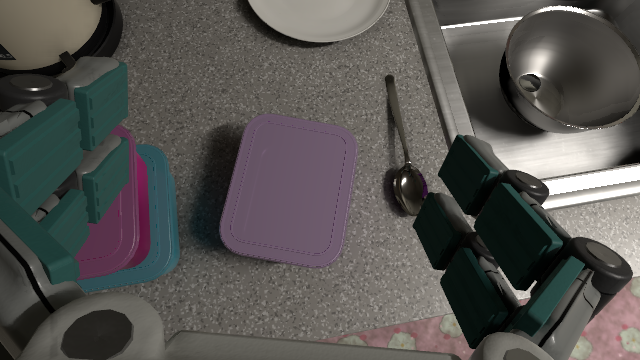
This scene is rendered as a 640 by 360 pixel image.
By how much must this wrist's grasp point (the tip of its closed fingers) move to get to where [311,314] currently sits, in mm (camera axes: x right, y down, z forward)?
(2, 151, 250)

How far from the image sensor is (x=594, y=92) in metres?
0.66

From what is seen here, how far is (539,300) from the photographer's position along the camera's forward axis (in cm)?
7.6

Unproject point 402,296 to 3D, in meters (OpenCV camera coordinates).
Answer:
(0.089, 0.126, 0.409)

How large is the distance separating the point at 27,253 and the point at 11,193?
0.101 feet

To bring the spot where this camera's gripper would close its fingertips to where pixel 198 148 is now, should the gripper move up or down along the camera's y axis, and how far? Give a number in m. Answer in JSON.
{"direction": "up", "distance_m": 0.028}

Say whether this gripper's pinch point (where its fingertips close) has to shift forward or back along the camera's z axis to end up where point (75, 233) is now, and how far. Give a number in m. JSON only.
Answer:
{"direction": "back", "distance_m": 0.040}

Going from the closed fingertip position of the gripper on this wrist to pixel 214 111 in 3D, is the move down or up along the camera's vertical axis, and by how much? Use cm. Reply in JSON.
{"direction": "up", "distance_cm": 7.5}

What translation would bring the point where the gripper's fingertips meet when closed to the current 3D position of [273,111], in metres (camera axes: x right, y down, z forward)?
(-0.047, -0.075, 0.318)

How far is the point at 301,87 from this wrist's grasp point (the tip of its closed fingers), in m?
0.35

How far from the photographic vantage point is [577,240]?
98mm

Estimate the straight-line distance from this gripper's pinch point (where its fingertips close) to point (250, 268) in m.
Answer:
0.29

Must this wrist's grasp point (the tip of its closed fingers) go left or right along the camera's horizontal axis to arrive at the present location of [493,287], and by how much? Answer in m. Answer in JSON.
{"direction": "right", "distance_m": 0.066}

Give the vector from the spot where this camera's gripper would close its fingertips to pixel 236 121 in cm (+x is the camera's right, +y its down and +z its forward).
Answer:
(-9.1, -6.2, 31.2)

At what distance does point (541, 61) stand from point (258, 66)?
1.737 ft

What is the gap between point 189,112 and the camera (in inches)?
18.13

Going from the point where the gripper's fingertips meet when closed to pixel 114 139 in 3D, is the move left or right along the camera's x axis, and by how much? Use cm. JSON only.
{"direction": "left", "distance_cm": 6.2}

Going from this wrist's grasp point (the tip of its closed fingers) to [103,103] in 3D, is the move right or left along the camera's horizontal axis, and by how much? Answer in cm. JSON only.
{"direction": "left", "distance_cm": 5.3}

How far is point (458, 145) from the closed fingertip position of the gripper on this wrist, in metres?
0.06

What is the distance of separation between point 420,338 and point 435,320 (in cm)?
7.9
